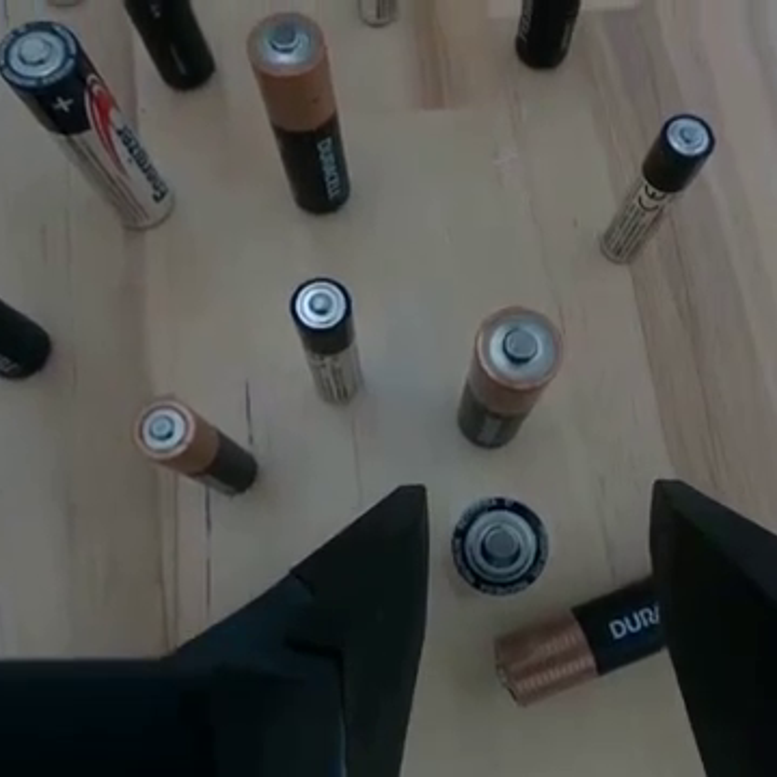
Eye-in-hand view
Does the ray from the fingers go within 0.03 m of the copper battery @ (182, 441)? No
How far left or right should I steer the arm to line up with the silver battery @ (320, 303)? It's 1.3 in left.
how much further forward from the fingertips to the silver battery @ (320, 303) Something like 0.7 in.
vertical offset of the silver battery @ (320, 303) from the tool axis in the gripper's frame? It's 1.1 in up.
